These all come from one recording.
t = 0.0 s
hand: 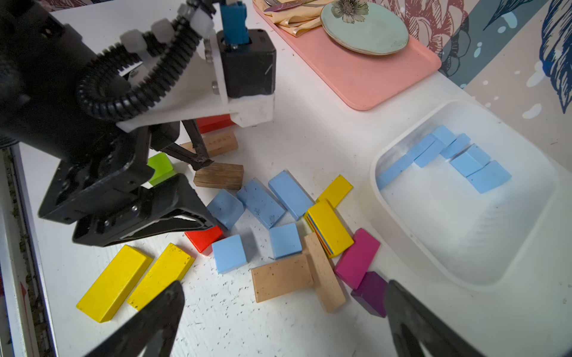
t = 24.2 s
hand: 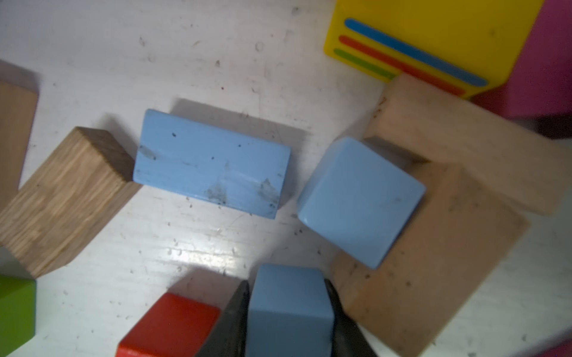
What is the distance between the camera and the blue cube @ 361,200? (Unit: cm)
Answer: Roughly 6.4 centimeters.
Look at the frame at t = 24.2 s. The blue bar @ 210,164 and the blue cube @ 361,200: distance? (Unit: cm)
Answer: 5.8 centimeters or so.
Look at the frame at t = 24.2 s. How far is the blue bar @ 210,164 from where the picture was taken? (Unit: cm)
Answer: Roughly 8.0 centimeters.
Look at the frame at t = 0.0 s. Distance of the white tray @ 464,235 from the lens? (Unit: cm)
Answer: Depth: 27.2 centimeters.
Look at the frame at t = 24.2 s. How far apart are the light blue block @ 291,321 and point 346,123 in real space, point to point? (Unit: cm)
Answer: Approximately 7.6 centimeters.
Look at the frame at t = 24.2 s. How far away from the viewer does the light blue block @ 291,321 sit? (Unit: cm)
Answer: Somewhere near 6.7 centimeters.
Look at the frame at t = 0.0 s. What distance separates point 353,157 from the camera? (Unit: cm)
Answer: Roughly 31.4 centimeters.
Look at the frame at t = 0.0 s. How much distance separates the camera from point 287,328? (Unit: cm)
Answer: It's roughly 21.1 centimeters from the lens.
